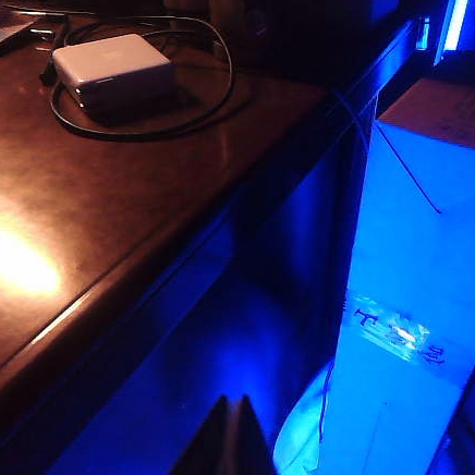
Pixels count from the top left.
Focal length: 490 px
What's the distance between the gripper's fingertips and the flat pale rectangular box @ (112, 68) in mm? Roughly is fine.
360 millimeters
